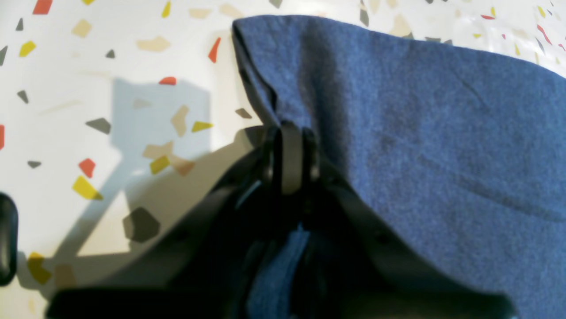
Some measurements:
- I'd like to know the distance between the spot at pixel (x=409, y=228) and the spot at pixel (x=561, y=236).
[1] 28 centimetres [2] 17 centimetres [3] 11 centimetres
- 3
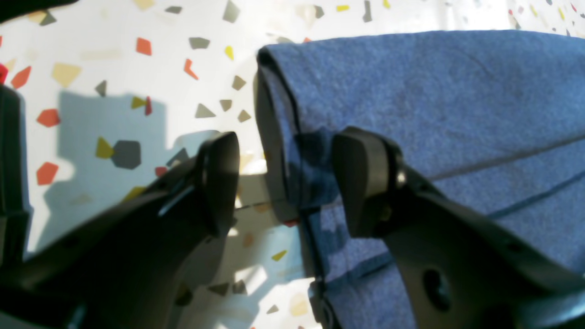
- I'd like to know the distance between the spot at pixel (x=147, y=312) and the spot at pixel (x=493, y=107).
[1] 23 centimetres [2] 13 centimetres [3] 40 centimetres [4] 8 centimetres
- 1
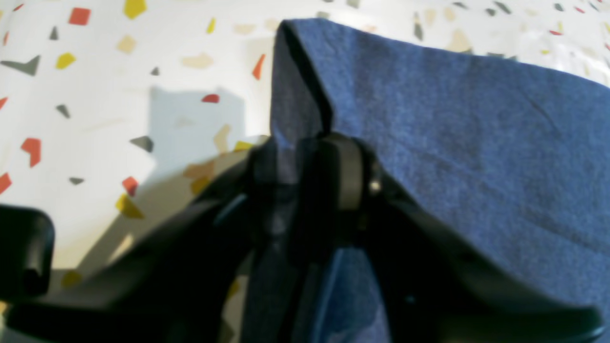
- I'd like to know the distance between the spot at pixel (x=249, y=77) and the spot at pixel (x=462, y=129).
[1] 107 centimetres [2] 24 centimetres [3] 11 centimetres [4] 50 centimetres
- 3
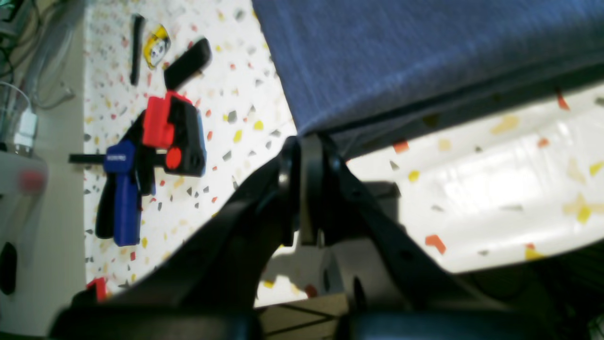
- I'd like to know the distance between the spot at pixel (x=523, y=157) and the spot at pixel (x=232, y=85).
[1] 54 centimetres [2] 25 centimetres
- 2
